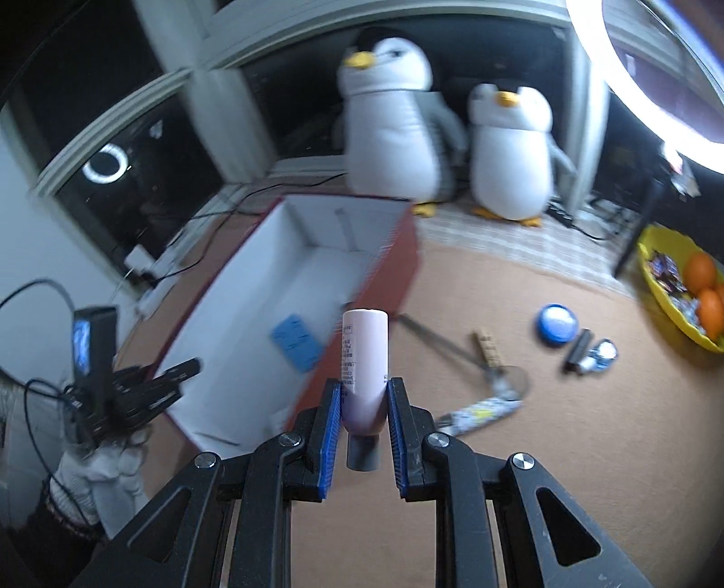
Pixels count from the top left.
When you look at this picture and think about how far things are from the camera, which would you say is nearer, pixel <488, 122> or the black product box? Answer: not visible
Give a pixel on the blue round tin, and its distance along the optical axis in cm. Answer: <558, 324>, 25.3 cm
Point to the pale pink bottle. Answer: <364, 362>
At which pixel can you see the box, and how far away, in cm? Answer: <398, 267>, 28.1 cm
